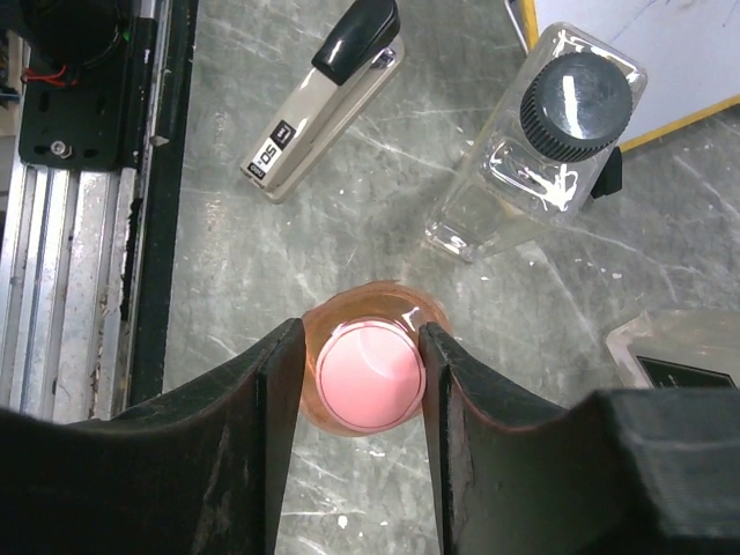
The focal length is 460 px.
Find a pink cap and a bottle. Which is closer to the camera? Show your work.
Pink cap: at (371, 376), depth: about 12.3 cm
Bottle: at (544, 147), depth: about 16.1 cm
Compare the depths: 12.3 < 16.1
Closer: pink cap
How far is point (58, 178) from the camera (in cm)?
32.8
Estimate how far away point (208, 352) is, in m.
0.32
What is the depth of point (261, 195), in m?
0.33
